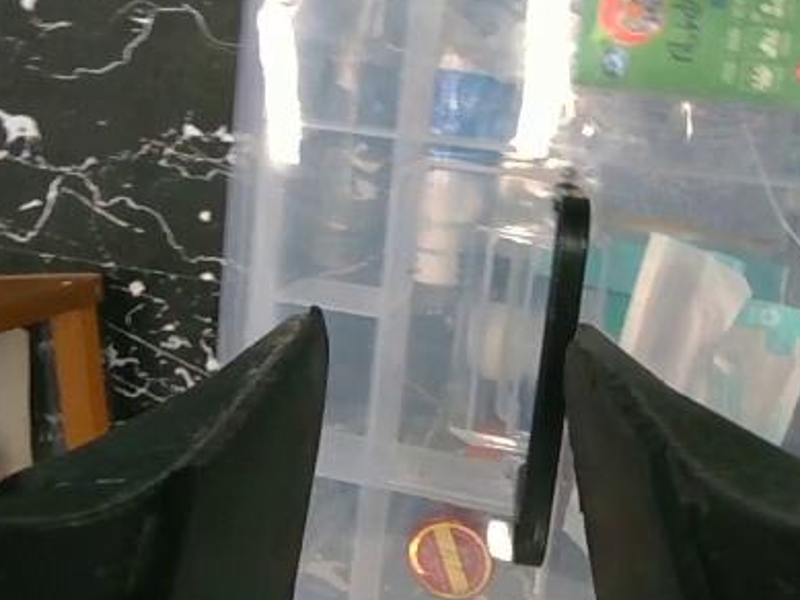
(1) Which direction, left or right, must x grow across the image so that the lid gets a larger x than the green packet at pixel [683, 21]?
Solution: Left
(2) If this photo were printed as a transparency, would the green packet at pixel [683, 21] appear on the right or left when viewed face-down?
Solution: Left
